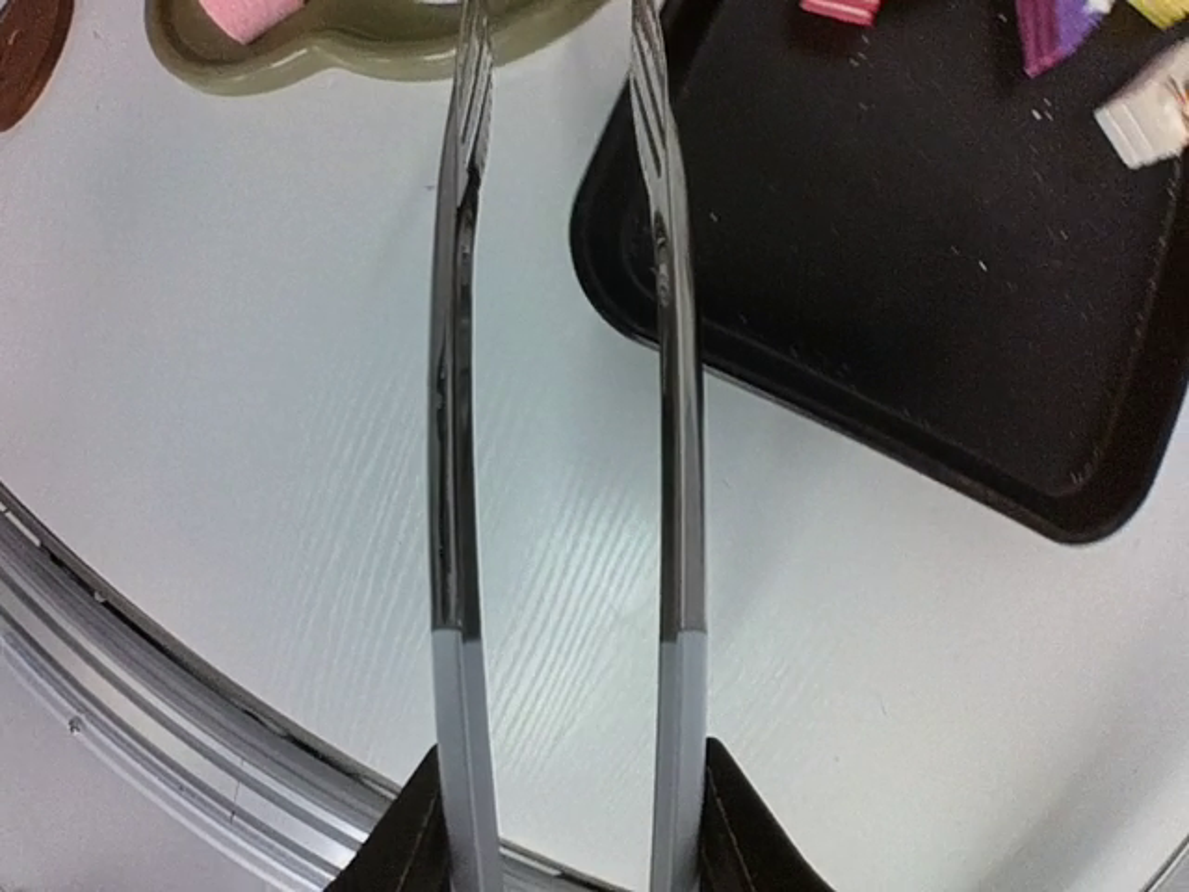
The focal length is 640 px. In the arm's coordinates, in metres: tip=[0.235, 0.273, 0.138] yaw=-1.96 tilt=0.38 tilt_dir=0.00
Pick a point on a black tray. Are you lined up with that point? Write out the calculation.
Black tray: at (892, 242)
Where the gripper would land: (635, 545)
Offset right in the picture ~ 0.096 m
Offset up in the picture ~ 0.111 m
Picture right, in the arm's axes = (cos(yaw), sin(yaw)) = (cos(-1.96), sin(-1.96)) = (-0.379, -0.925)
Picture up, in the arm's axes = (-sin(yaw), cos(yaw)) = (0.925, -0.379)
Move = offset right * picture right + offset up * picture up = 0.096 * (-0.379, -0.925) + 0.111 * (0.925, -0.379) = (0.066, -0.131) m
New position = tip + move = (0.235, 0.273) + (0.066, -0.131) = (0.301, 0.142) m
Length of the move = sqrt(0.066**2 + (-0.131)**2) = 0.147 m
Lined up (within 0.02 m)? 0.147 >= 0.02, so no
